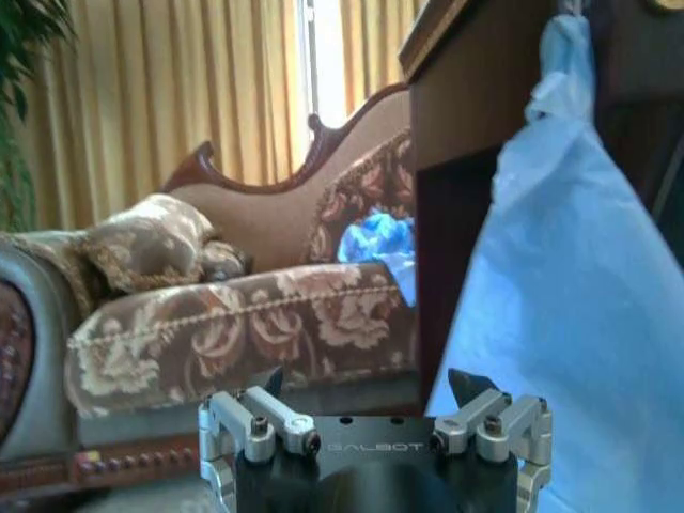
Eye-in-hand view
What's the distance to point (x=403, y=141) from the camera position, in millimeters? 1635 mm
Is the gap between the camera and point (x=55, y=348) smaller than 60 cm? No
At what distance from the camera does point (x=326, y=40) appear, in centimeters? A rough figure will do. 240 cm
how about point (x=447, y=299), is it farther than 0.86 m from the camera No
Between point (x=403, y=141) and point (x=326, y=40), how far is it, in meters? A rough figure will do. 1.13 m
